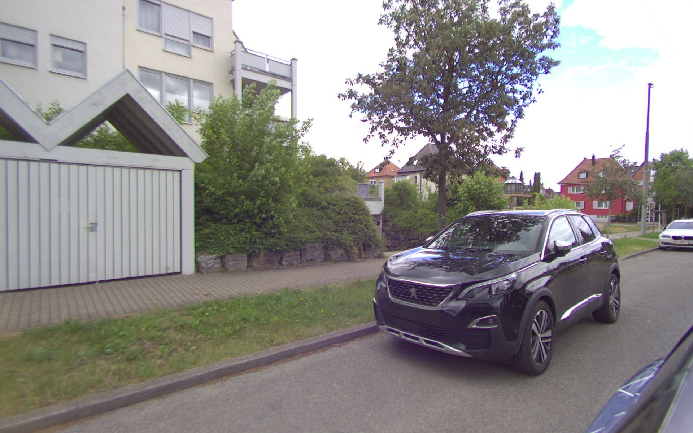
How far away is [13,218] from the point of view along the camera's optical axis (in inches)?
227

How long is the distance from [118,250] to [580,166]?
277ft

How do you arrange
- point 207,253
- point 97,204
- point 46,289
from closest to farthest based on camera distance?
point 46,289 < point 97,204 < point 207,253

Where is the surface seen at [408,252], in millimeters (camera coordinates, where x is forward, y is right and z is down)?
(4542, 850, 494)

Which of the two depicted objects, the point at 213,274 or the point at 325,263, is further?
the point at 325,263

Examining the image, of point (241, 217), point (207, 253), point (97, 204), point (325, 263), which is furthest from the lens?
point (325, 263)

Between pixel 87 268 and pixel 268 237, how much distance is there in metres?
3.65

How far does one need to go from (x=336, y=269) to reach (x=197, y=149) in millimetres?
4594

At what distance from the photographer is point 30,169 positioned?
5877 millimetres

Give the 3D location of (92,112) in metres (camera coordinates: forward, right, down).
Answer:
(6.41, -4.47, -1.71)

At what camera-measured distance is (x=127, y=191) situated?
680 cm

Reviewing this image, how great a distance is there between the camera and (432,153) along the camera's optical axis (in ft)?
24.2

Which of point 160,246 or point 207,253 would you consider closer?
point 160,246

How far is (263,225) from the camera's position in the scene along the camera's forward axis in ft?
29.3

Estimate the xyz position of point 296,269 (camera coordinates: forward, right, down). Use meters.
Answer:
(8.47, -1.08, 1.30)

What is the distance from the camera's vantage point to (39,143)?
5954 millimetres

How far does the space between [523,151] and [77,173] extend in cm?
842

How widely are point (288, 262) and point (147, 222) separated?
338 centimetres

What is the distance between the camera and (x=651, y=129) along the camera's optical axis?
25344 mm

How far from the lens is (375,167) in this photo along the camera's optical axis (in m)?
77.0

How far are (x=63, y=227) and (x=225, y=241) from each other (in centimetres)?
297

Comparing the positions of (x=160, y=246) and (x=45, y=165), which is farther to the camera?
(x=160, y=246)

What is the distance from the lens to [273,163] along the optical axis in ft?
32.0
